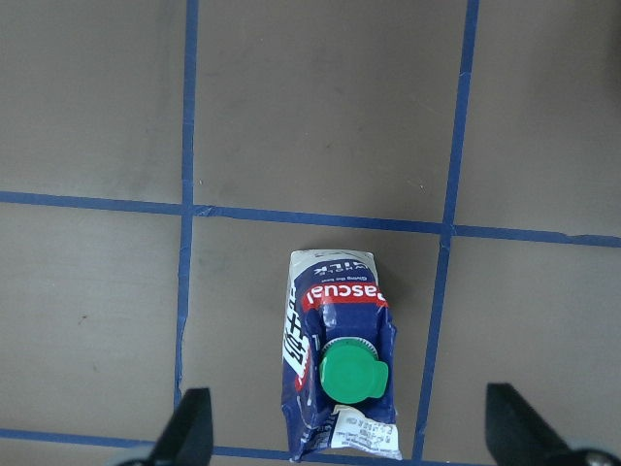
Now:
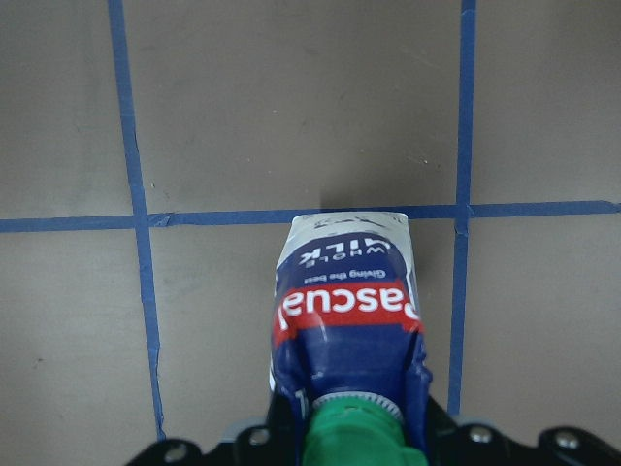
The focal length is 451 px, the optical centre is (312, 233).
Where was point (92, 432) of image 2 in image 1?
[119, 384]
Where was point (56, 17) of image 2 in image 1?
[143, 42]
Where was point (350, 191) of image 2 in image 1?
[359, 204]
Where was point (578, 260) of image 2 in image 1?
[537, 279]
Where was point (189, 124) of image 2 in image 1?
[237, 137]
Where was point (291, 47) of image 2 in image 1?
[325, 85]
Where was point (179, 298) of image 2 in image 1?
[209, 276]
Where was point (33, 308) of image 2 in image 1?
[87, 272]
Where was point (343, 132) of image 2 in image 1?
[358, 156]
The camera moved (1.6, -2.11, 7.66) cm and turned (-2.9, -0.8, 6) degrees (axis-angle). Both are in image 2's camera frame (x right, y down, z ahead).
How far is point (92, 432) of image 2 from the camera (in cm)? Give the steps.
Match in image 1: (119, 384)
Lens distortion: small
Without the rotation = (119, 384) rotated by (2.9, 0.8, -6) degrees = (145, 377)
Shift in y = 377 - 432 = -55 px
Pixels from centre = 377 - 233 = 144 px
Depth = (focal length · move down - pixels from centre · move ahead) / shift = (451 · (-2.11) - 144 · 7.66) / (-55) = (-951.61 - 1103.04) / (-55) = -2054.65 / (-55) = 37.4 cm
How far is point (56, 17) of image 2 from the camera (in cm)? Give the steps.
Match in image 1: (143, 42)
Lens distortion: small
Without the rotation = (143, 42) rotated by (2.9, 0.8, -6) degrees = (126, 35)
Shift in x = 126 - 56 = 70 px
Pixels from centre = 126 - 312 = -186 px
Depth = (focal length · move right - pixels from centre · move ahead) / shift = (451 · 1.6 - (-186) · 7.66) / 70 = (721.6 - (-1424.76)) / 70 = 2146.36 / 70 = 30.7 cm
